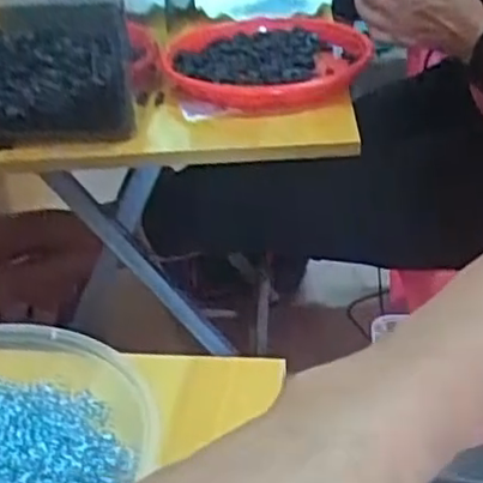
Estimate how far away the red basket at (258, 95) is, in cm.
96.3
